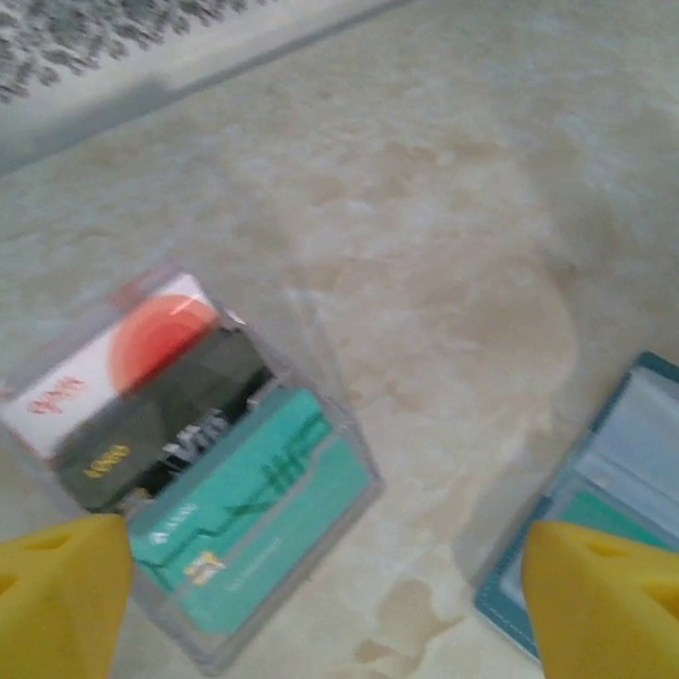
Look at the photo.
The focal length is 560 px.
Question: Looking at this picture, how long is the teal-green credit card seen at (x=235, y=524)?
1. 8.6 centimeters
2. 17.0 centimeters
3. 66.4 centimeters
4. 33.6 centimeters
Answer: 1

